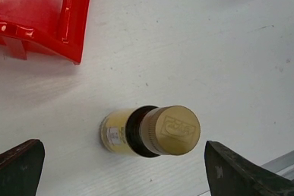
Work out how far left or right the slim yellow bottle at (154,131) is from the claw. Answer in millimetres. right: 17 millimetres
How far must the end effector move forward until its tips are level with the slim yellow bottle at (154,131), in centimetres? about 1.4 centimetres
